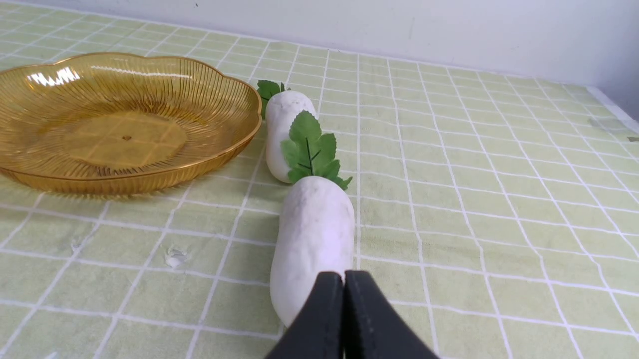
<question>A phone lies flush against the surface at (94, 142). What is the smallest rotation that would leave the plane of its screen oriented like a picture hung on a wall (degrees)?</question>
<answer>89</answer>
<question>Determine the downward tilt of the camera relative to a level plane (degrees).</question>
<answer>33</answer>
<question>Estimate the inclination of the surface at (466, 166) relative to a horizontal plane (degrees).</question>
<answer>0</answer>
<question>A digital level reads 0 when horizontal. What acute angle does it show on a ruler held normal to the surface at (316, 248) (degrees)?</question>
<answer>75</answer>
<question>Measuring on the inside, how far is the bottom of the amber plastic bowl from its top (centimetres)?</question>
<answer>3.6</answer>
